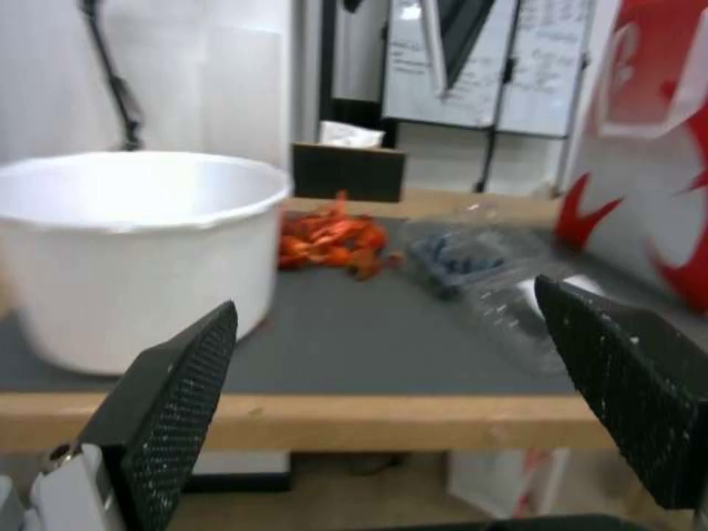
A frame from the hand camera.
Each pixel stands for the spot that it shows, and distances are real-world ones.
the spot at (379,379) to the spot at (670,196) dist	43 cm
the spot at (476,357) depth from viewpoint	31 cm
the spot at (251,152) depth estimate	79 cm
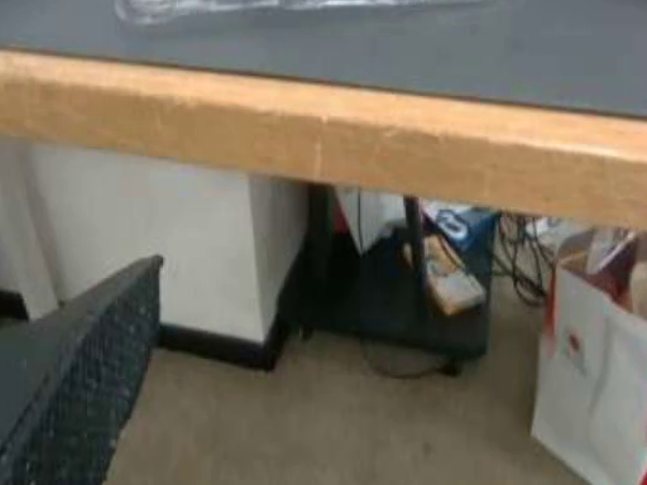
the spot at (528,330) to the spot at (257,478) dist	62 cm
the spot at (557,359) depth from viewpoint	103 cm
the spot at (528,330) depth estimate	131 cm
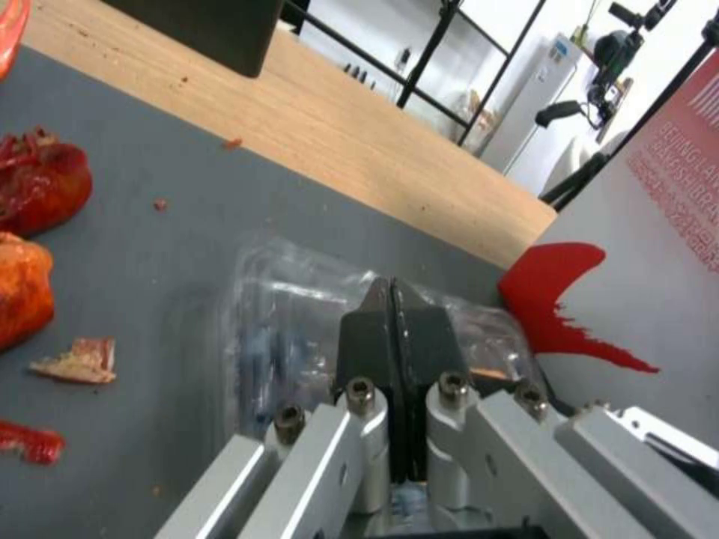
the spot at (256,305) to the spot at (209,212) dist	6 cm
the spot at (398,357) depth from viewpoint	12 cm
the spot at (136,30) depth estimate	30 cm
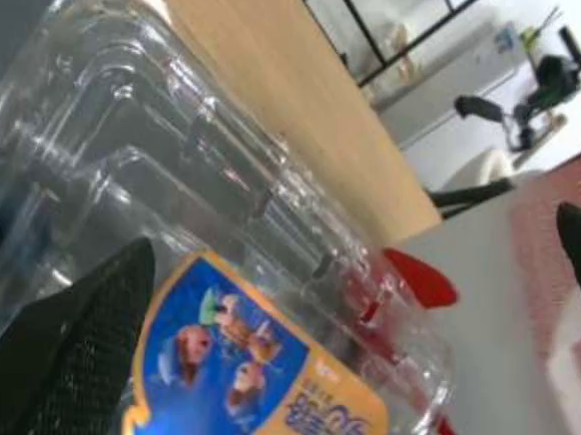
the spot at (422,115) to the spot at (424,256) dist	266 cm
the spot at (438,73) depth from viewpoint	288 cm
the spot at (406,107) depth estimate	295 cm
